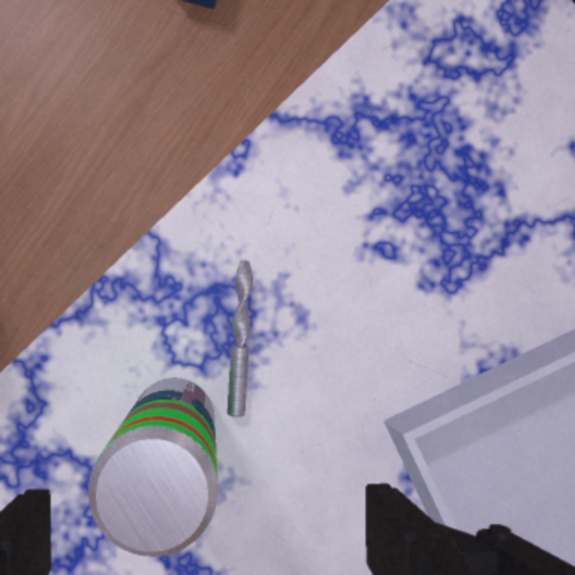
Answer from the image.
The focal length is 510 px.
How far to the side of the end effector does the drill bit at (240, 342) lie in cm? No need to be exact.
2 cm to the right.
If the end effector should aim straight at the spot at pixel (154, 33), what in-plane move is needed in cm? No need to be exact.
4 cm to the left; 23 cm up.
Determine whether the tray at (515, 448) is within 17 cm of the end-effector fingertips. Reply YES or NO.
NO.
